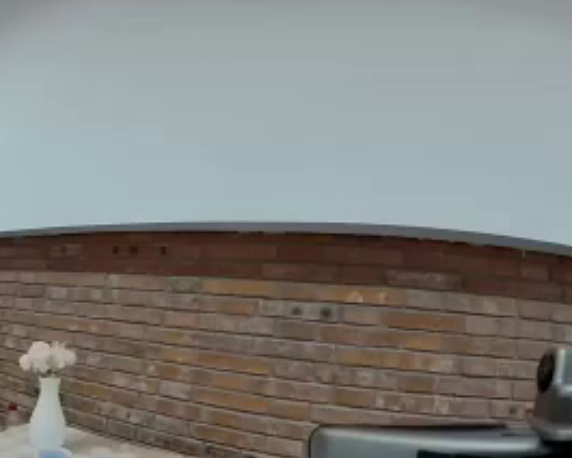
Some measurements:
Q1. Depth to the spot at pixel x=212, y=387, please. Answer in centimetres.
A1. 91.1 centimetres from the camera.

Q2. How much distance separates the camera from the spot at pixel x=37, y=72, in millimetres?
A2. 1206 millimetres, roughly.

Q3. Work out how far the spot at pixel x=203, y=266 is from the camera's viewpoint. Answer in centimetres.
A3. The depth is 103.3 centimetres.

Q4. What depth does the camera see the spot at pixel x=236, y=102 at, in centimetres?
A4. Its depth is about 103.5 centimetres.

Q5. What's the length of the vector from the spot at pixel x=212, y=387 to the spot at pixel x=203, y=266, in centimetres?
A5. Somewhere around 39.2 centimetres.

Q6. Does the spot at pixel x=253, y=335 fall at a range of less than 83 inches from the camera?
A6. Yes.

